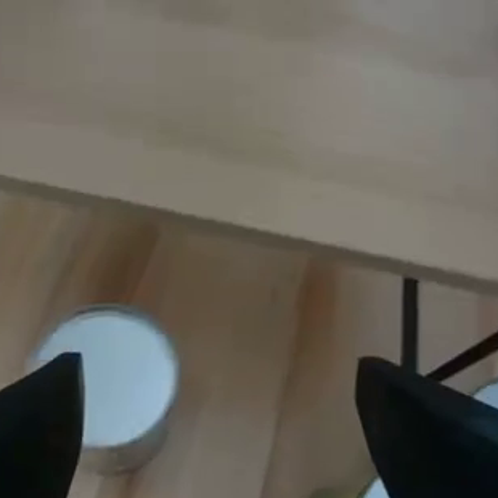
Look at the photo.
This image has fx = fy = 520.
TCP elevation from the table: 22.1 cm
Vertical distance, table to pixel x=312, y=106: 14.6 cm
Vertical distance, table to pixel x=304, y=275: 0.0 cm
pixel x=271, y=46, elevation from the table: 14.5 cm
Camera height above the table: 32.6 cm
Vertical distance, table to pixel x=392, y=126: 14.5 cm
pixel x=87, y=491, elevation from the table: 0.0 cm
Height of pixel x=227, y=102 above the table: 14.6 cm
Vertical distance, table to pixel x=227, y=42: 14.5 cm
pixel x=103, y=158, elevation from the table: 14.6 cm
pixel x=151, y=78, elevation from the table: 14.6 cm
